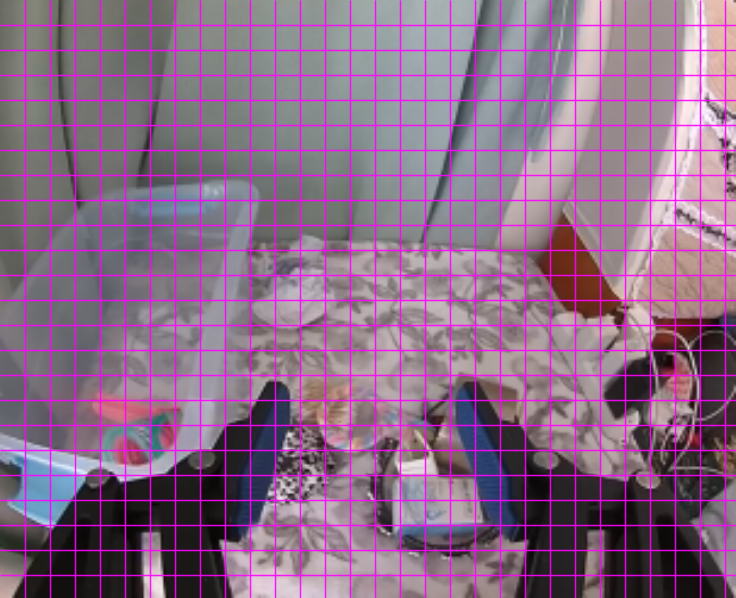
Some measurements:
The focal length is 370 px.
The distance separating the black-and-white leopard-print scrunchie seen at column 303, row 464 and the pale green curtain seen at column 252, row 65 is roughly 39.1cm.
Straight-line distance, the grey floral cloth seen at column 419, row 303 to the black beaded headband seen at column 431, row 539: 29.3cm.
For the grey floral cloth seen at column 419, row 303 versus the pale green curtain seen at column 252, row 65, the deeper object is the grey floral cloth.
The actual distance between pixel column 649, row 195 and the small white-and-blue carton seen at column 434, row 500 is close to 39.6cm.
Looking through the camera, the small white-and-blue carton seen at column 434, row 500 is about 26.1cm away.
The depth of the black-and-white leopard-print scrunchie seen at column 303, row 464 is 28.3cm.
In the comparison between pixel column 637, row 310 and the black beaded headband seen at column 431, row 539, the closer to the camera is the black beaded headband seen at column 431, row 539.
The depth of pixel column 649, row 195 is 31.9cm.
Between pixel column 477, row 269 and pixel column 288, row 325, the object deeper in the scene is pixel column 477, row 269.
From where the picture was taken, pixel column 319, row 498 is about 28.2cm away.
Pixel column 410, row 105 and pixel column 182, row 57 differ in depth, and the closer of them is pixel column 182, row 57.
